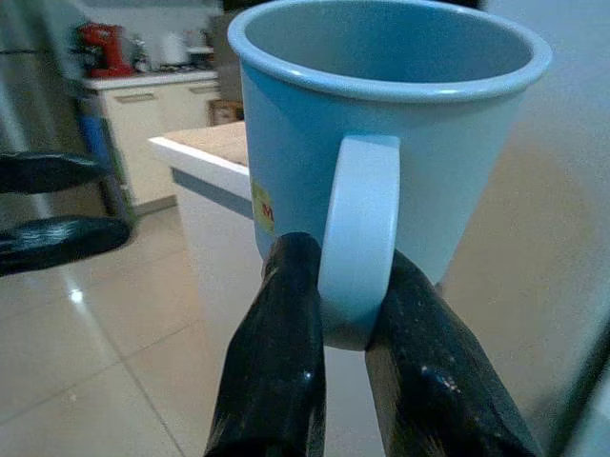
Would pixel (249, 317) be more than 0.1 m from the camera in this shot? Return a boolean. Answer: false
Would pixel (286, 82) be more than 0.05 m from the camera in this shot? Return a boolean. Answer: true
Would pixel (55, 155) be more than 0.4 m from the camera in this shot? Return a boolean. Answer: false
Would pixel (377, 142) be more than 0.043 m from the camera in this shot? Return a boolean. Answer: true
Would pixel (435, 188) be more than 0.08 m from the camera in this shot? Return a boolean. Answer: true
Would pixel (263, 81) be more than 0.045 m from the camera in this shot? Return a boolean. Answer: true
